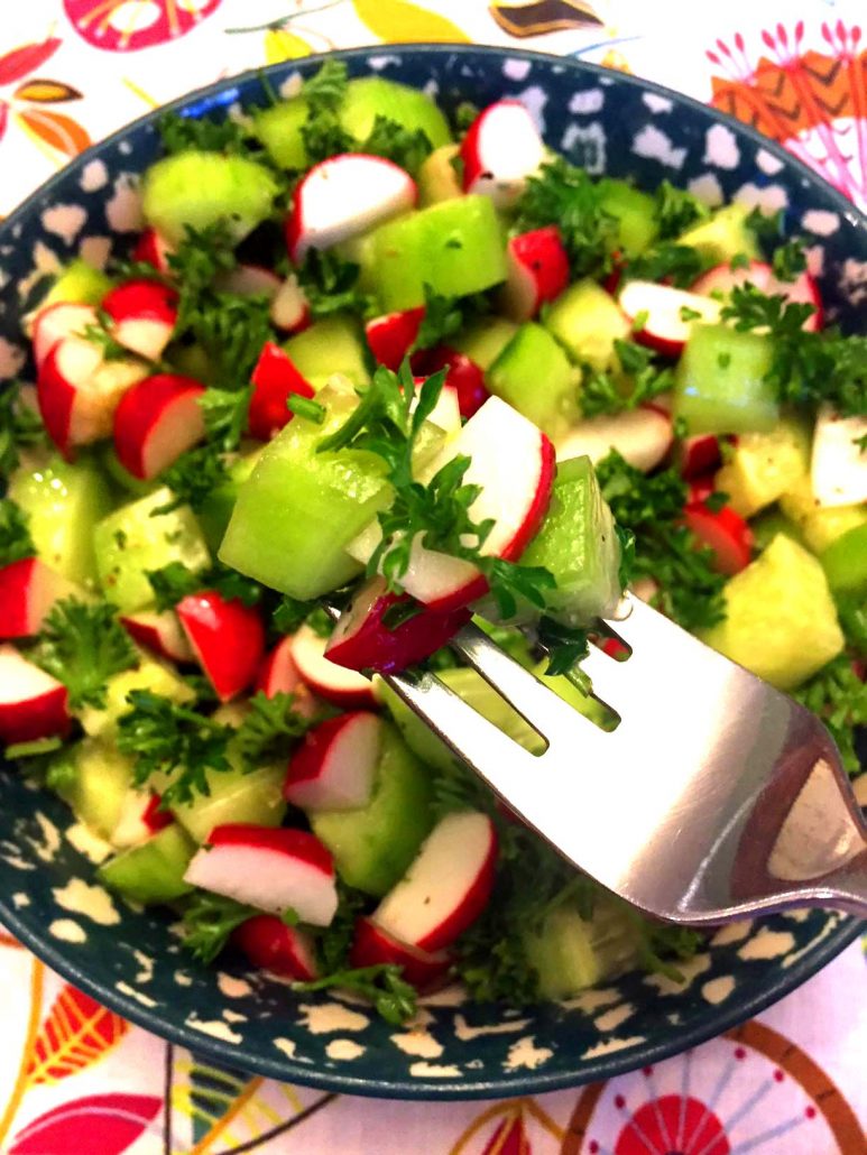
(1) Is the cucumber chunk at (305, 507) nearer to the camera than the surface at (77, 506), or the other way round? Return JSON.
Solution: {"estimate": "cucumber chunk at (305, 507)"}
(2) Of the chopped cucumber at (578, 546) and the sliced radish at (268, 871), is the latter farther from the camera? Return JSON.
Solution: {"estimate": true}
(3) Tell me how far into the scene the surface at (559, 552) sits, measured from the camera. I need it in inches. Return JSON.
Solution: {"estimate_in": 7.4}
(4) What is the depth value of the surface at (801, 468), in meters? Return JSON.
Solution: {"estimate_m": 0.269}
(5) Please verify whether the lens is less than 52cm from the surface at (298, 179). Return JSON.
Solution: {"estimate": true}
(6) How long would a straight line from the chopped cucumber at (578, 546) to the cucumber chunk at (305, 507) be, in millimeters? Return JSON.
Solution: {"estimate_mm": 33}
